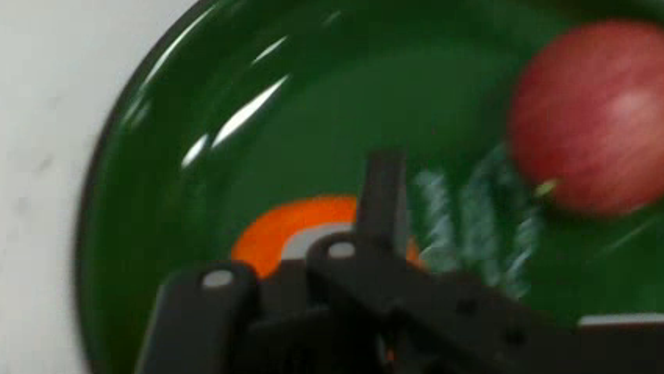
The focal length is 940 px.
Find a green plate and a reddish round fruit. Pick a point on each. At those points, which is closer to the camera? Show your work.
Green plate: pixel (374, 35), depth ≈ 33.6 cm
Reddish round fruit: pixel (610, 107), depth ≈ 28.1 cm
Depths: 28.1 < 33.6
Closer: reddish round fruit
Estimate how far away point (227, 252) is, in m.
0.306
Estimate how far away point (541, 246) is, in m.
0.310
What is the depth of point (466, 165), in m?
0.320
